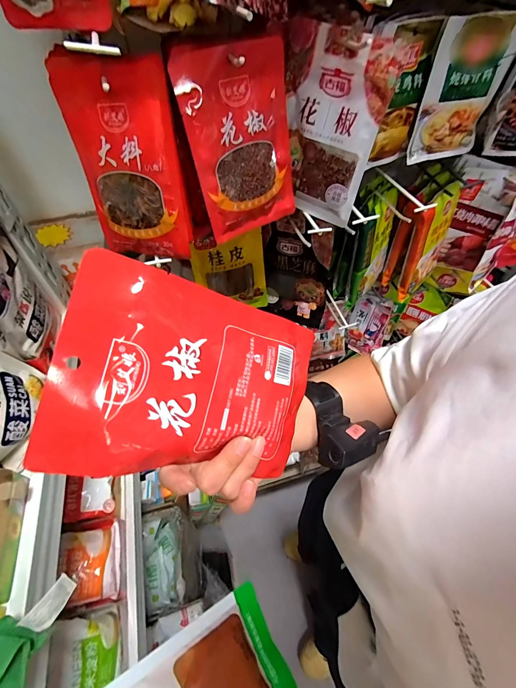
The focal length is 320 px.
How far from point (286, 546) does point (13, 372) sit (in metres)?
1.094

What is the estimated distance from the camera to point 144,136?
0.349m

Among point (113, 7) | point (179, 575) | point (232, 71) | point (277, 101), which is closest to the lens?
point (113, 7)

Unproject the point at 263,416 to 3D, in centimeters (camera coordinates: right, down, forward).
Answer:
(0.5, 5.8, 25.4)

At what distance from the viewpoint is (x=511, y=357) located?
0.651ft

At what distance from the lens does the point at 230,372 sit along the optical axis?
236mm

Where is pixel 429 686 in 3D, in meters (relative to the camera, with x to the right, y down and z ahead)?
(0.100, 0.200, 0.184)

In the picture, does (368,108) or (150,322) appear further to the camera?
(368,108)

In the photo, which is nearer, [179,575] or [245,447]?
[245,447]

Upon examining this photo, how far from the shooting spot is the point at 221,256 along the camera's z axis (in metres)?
0.565

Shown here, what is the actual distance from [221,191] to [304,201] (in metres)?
0.145

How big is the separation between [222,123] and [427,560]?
46.0 centimetres

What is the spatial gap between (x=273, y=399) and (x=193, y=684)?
227mm

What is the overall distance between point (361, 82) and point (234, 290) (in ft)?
1.206

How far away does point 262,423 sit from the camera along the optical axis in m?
0.253

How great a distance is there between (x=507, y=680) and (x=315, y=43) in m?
0.570

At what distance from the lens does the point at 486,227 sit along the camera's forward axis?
702mm

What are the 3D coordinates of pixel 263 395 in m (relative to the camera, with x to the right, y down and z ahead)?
(0.004, 0.042, 0.254)

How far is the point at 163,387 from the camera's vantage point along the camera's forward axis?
210mm

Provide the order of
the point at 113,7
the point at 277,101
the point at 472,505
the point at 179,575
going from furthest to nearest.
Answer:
1. the point at 179,575
2. the point at 277,101
3. the point at 113,7
4. the point at 472,505

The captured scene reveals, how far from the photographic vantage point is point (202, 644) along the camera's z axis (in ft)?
0.876

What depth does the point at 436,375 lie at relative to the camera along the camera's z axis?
0.258 meters

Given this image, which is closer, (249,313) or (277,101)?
(249,313)
